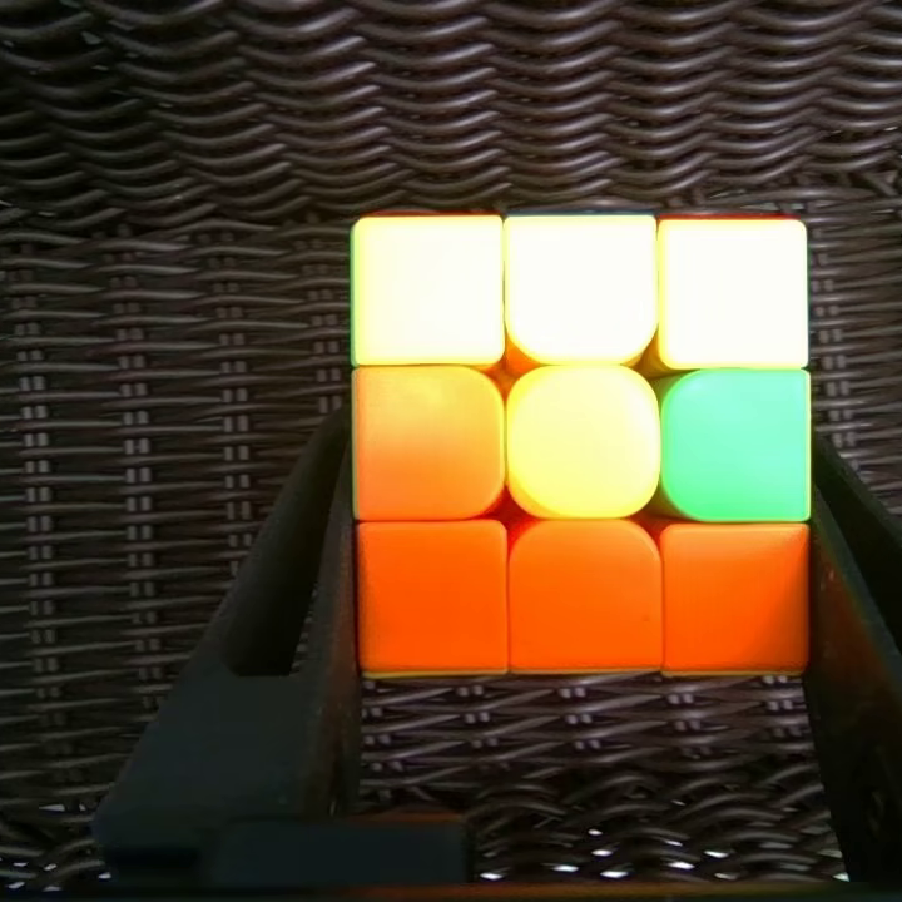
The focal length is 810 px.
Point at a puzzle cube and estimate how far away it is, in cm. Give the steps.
Location: (583, 446)
Endpoints: (583, 363), (583, 518)
Apparent size = 518 - 363 = 155 px
Real size ≈ 2.0 cm
Depth = focal length · real size / apparent size = 810 · 2.0 / 155 = 10.5 cm
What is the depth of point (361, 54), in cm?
13.4
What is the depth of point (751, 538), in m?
0.106
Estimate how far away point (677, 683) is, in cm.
17.7
